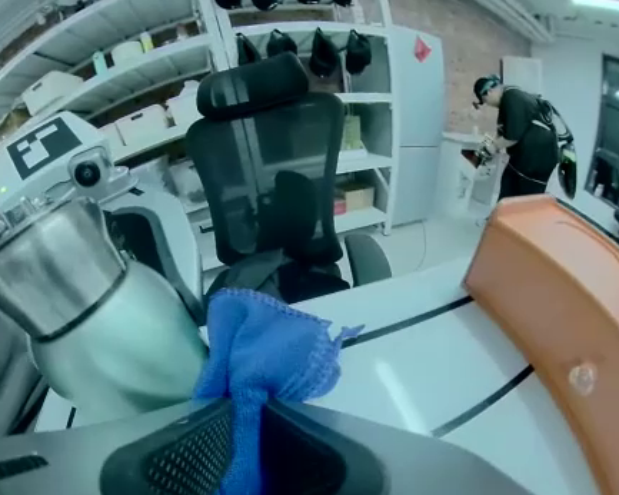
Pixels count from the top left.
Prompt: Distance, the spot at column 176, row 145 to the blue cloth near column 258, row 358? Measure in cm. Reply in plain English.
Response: Around 173.6 cm, point to point.

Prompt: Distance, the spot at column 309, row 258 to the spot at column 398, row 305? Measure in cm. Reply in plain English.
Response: Around 63.6 cm, point to point.

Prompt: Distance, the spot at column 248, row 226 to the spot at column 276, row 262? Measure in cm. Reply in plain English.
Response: Around 19.3 cm, point to point.

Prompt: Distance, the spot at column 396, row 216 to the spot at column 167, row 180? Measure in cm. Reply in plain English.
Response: Around 174.1 cm, point to point.

